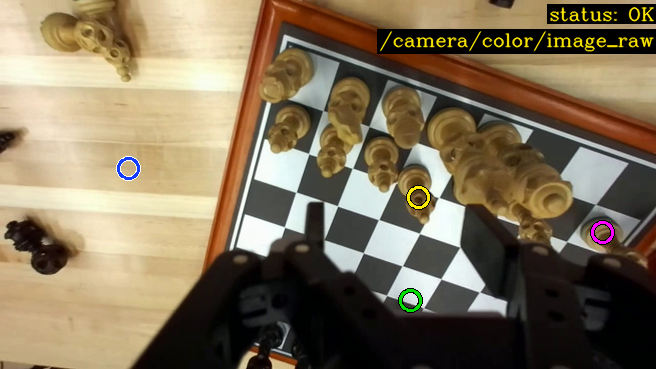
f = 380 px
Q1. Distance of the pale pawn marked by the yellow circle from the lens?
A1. 27.6 centimetres.

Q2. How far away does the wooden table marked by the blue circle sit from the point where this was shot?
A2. 36.5 centimetres.

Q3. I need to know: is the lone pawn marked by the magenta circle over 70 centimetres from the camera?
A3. No.

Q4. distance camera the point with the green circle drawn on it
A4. 37.1 centimetres.

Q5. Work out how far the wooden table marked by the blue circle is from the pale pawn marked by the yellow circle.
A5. 27.6 centimetres.

